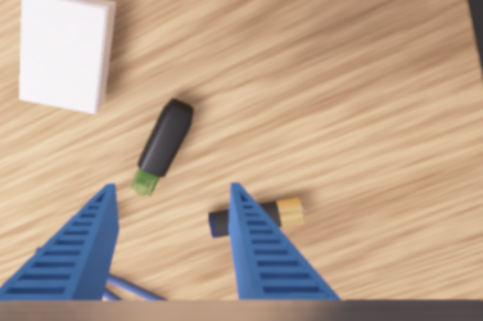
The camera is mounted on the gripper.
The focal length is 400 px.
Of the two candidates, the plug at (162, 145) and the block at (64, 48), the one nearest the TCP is the plug.
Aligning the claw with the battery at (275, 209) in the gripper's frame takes 0.051 metres right and 0.046 metres down.
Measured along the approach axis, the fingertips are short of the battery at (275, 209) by 0.070 metres.
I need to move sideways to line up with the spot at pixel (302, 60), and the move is 0.059 metres right.
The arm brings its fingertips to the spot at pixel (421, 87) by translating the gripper 0.117 metres right, 0.019 metres up and 0.076 metres forward.
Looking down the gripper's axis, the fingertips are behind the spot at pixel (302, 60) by 0.077 metres.
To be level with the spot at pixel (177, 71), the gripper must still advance 0.079 metres.
